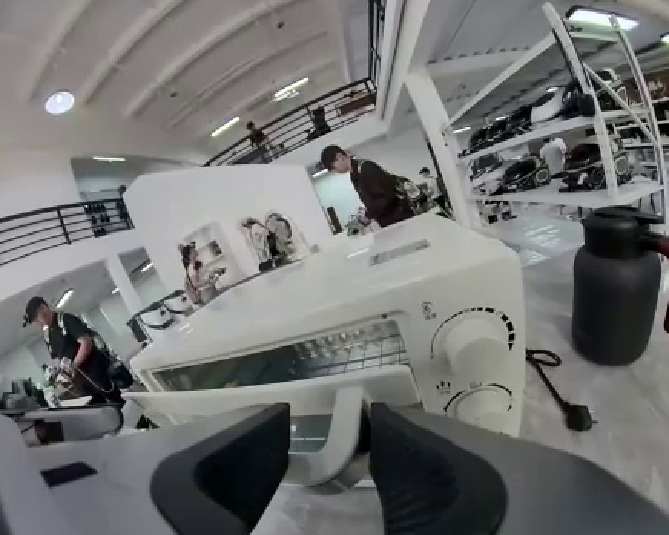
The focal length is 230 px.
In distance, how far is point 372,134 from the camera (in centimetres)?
448.3

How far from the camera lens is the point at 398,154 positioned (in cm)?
518.9

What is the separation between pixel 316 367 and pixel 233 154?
593.9 cm

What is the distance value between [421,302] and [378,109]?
5.086 m

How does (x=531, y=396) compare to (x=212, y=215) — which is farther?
(x=212, y=215)

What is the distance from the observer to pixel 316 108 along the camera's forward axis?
16.388 feet

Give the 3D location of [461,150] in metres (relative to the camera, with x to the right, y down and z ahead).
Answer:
(1.425, -1.348, 2.354)

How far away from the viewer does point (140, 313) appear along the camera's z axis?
10.619 feet

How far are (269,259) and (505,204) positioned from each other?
11.018 feet

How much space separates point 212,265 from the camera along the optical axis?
3.992 meters

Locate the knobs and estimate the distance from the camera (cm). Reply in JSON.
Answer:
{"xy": [476, 342], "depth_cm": 11.6}

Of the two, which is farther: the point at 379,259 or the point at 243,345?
the point at 379,259

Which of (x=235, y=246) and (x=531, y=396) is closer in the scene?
(x=531, y=396)

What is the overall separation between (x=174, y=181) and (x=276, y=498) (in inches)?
193.45

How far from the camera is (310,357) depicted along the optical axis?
46.9 cm

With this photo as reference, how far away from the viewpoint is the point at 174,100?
4.620m

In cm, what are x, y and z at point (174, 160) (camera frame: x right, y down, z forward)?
(-441.0, -309.9, 548.6)

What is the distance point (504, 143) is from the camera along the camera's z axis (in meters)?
1.453

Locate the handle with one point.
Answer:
(336, 442)
